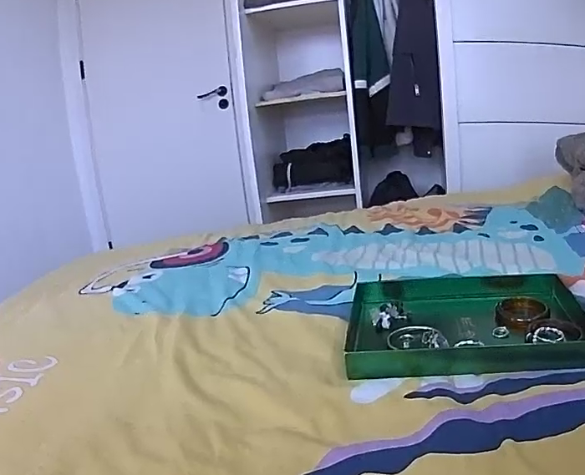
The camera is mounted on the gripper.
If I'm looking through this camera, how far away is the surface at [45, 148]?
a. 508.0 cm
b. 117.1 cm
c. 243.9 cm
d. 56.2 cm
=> c
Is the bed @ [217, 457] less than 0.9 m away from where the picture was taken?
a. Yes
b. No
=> a
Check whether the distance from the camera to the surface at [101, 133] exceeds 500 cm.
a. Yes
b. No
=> b
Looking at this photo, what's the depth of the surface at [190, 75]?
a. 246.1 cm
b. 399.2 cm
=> a
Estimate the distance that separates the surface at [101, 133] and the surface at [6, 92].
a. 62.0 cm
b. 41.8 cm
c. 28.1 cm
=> a
